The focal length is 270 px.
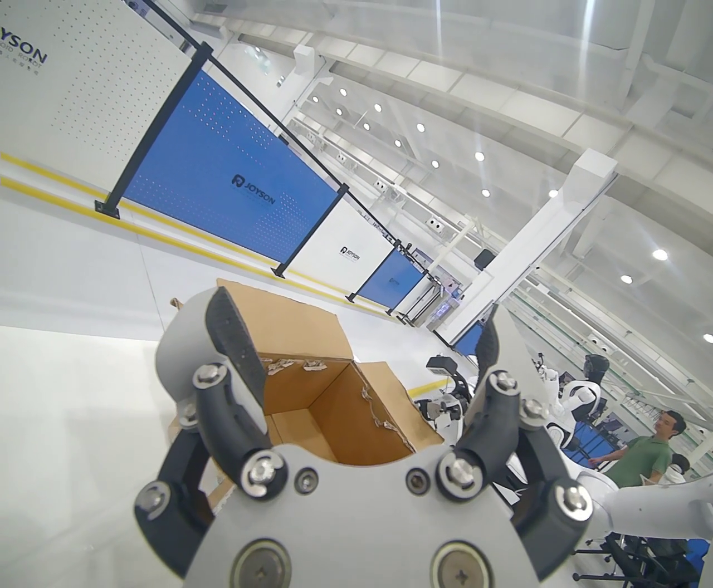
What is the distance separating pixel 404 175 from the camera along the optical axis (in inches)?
358.62

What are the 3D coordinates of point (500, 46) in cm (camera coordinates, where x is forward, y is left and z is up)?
(573.8, -316.9, 575.7)

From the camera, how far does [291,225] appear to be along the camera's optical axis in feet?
8.254

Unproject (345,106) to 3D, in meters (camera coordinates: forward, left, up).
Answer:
(9.260, 0.630, 6.702)

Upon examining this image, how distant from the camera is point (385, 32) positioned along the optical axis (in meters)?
7.250

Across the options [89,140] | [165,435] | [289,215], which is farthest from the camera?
[289,215]

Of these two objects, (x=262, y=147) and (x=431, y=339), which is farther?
(x=431, y=339)

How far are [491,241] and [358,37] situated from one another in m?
7.515

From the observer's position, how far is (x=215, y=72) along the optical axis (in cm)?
156.0

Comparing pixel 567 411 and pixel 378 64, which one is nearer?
pixel 567 411

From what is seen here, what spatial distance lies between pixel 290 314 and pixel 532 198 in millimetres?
9007

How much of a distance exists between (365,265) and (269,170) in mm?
1853

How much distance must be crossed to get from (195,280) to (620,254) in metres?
9.767

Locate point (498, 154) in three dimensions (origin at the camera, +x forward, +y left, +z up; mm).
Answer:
(7617, -3939, 4092)

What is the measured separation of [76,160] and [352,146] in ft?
29.641

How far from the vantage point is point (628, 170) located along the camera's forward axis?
528.9 centimetres

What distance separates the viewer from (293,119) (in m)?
9.056

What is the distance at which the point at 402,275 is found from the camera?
4.434 meters

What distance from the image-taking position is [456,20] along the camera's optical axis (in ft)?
18.956

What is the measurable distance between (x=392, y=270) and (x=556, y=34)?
235.79 inches

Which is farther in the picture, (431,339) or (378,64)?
(378,64)

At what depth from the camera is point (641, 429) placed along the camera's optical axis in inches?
274.26

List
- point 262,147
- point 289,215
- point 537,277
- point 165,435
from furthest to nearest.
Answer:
point 537,277 → point 289,215 → point 262,147 → point 165,435
